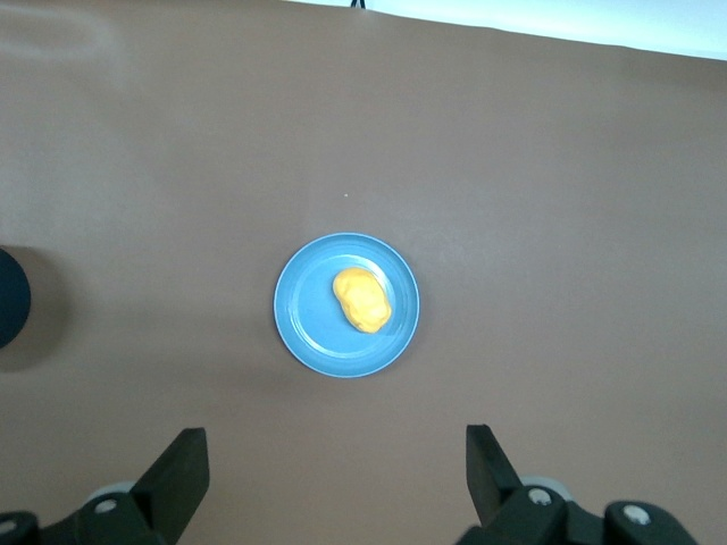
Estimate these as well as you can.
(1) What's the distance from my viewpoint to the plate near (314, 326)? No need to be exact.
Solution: Depth: 60 centimeters.
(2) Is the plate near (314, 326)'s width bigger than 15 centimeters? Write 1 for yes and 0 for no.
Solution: 1
